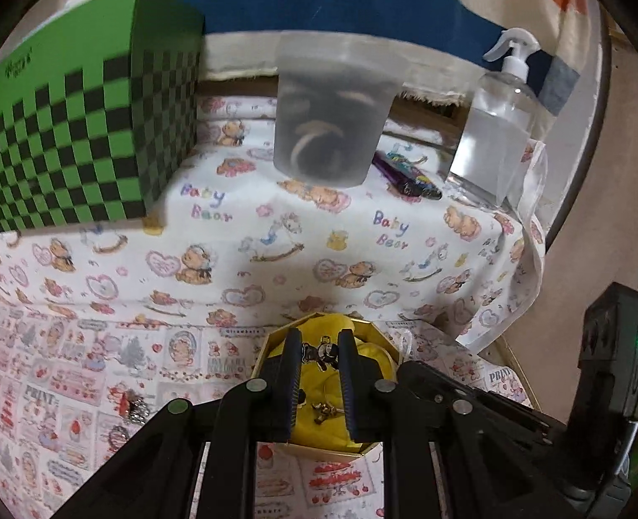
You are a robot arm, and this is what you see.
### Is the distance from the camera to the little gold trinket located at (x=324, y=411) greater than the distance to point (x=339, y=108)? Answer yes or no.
Yes.

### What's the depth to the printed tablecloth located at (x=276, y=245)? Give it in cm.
Approx. 18 cm.

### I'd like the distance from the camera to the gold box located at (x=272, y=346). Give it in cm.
Approx. 20 cm.

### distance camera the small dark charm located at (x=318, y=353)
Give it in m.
Approx. 0.12 m.

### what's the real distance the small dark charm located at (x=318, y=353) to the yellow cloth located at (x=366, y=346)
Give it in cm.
Approx. 11 cm.

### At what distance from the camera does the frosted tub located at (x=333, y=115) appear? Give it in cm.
Approx. 15 cm.

